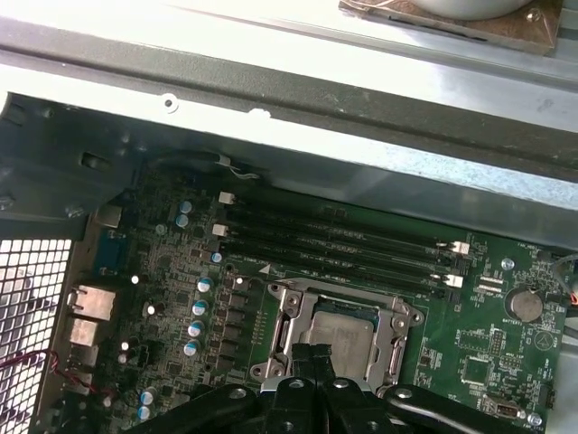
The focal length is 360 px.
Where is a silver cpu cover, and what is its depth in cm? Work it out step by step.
Position in the image: (364, 325)
Edge pixels: (275, 328), (403, 354)
Span in the image = sqrt((403 - 275)^2 + (354 - 328)^2) = 131 px
Real span ≈ 8.3 cm
Depth = focal length * real span / span in the image = 360 * 8.3 / 131 = 22.8 cm
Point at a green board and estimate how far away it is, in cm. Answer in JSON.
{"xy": [470, 352], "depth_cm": 23.1}
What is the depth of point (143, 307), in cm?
23.4
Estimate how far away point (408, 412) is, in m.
0.103
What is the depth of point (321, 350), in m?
0.145
